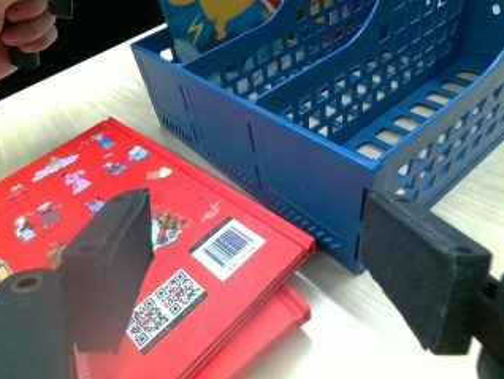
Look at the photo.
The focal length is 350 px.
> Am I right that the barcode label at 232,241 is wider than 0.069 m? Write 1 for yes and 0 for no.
0
